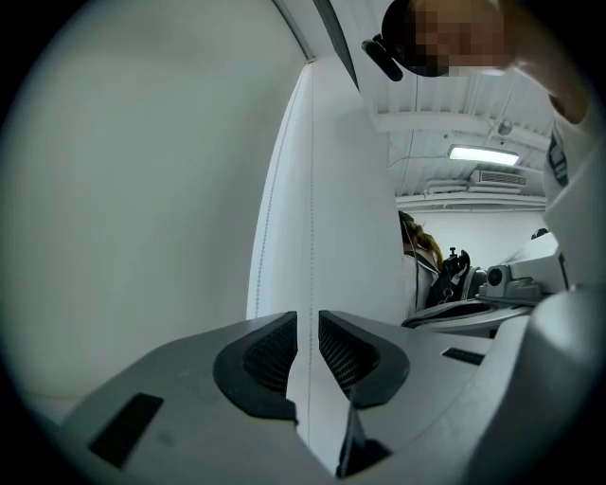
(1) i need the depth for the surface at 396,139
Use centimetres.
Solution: 129.3 cm
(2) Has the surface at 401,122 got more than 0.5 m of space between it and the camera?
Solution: yes
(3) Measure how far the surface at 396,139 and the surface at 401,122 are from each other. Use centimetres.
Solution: 32.9 cm
